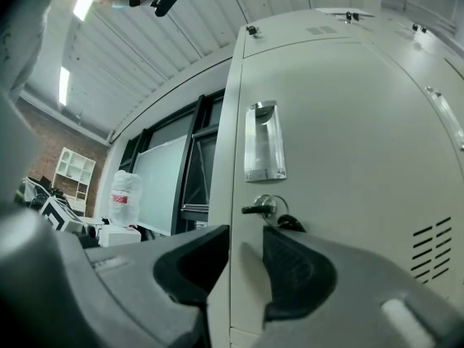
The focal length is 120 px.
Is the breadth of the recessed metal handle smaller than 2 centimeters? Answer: no
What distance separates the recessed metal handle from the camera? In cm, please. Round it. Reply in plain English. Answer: About 14 centimeters.
